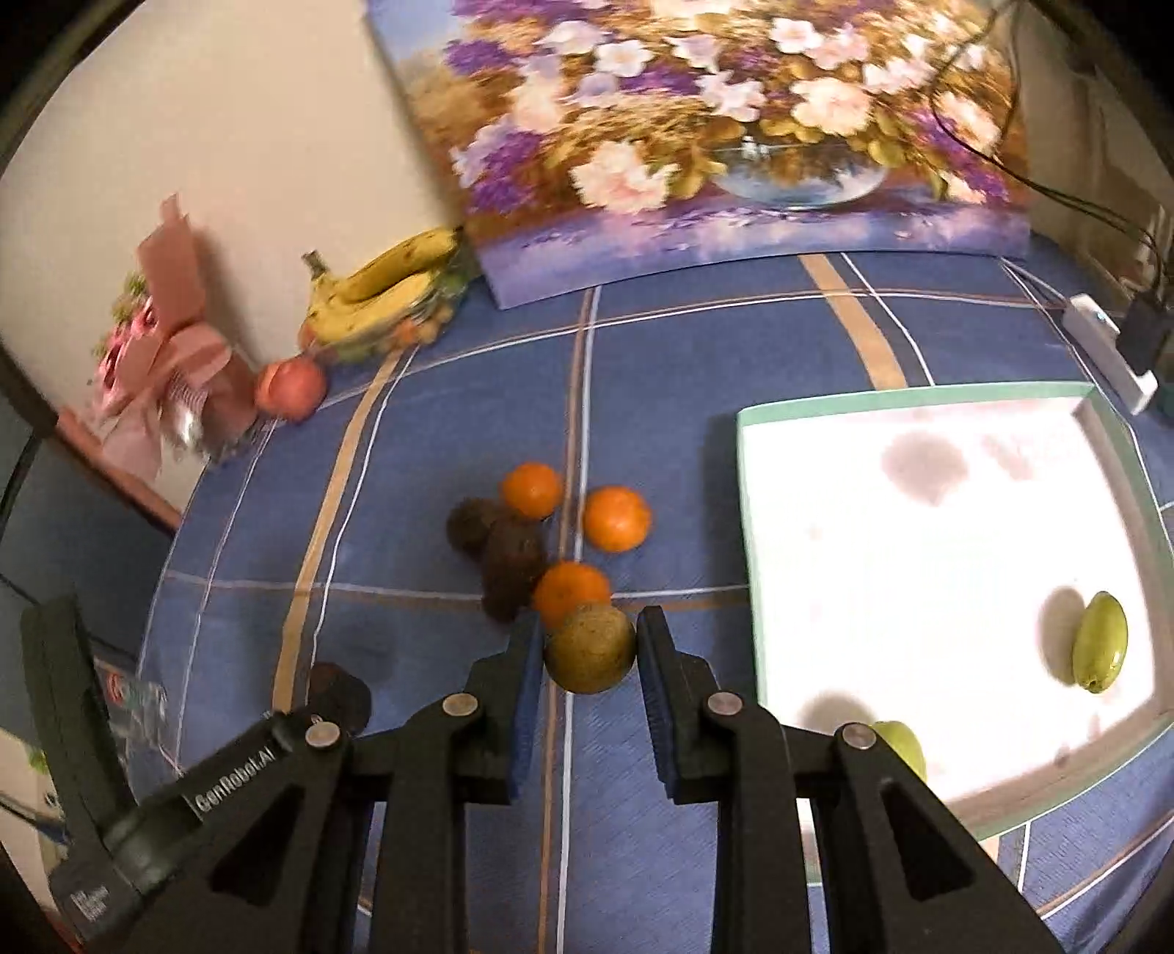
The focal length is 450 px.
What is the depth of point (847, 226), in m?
0.301
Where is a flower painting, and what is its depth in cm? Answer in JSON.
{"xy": [605, 140], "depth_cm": 28.6}
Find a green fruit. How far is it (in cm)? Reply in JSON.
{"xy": [899, 737], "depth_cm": 12.6}
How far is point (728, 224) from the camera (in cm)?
32.8
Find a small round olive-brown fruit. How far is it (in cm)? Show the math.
Pixel: (593, 647)
Opposite edges: (563, 687), (623, 612)
Apparent span = sqrt((623 - 563)**2 + (687 - 612)**2) = 96 px
Real span ~ 2.6 cm
Distance = focal length * real span / apparent span = 450 * 2.6 / 96 = 12.2 cm
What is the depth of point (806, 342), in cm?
27.5
